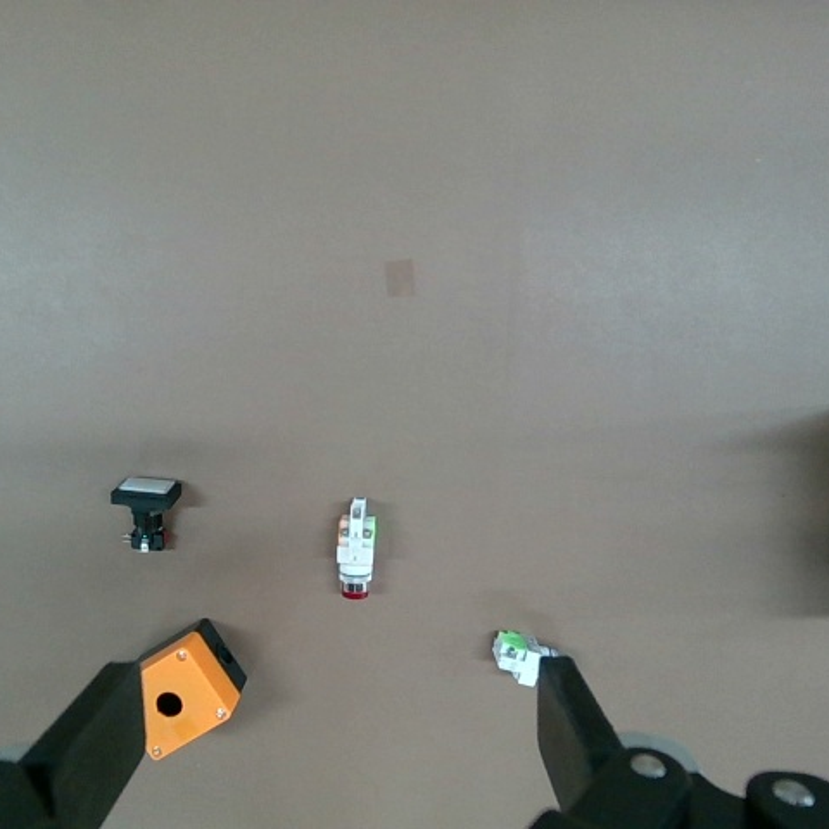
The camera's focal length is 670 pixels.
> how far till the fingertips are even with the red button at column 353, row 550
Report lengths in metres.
around 0.379 metres
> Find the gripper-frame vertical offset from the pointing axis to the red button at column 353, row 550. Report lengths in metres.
down: 0.076 metres
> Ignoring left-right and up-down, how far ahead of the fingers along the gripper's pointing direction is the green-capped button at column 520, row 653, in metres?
around 0.382 metres
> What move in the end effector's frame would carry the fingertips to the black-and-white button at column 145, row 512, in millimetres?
left: 192 millimetres, down: 47 millimetres and forward: 390 millimetres
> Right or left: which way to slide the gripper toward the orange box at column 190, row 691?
left
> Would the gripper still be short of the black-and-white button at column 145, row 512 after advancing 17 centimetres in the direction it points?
yep
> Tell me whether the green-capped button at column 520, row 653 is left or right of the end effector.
right
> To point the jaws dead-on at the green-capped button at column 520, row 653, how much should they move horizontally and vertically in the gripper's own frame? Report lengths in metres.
right: 0.121 metres and down: 0.166 metres
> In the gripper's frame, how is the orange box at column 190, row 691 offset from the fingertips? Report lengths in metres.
left: 0.148 metres, down: 0.186 metres and forward: 0.356 metres
